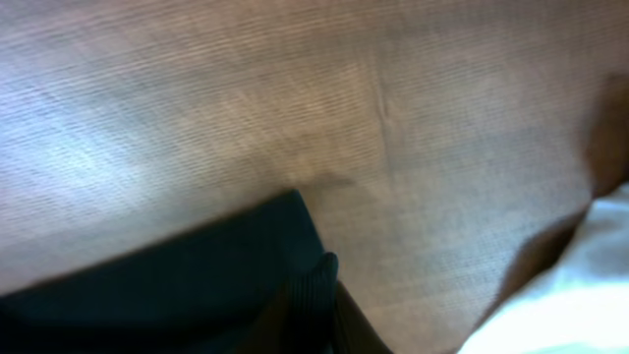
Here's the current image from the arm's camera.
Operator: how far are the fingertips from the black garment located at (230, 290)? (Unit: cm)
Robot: 8.7 cm
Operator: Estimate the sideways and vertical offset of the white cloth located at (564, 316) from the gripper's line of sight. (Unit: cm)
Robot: Right 12.6 cm, down 5.8 cm
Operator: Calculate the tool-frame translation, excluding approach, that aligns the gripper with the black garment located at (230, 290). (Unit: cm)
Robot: Left 4.3 cm, down 5.2 cm
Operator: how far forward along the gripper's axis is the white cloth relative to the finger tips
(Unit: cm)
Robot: 4.3 cm
